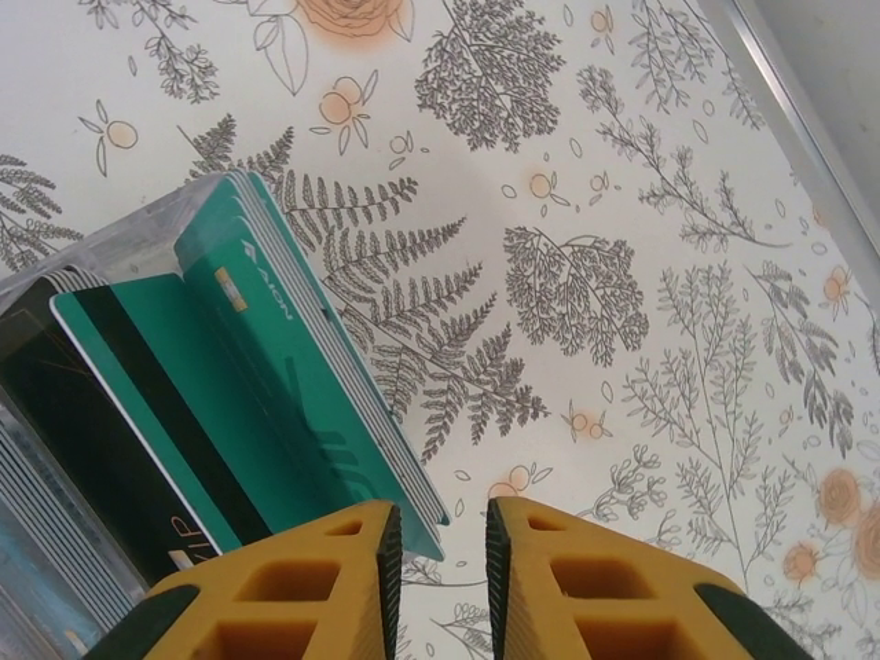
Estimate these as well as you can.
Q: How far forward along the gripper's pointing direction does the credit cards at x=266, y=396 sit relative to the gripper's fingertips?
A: 45 mm
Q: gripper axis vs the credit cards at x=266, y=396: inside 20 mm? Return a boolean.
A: false
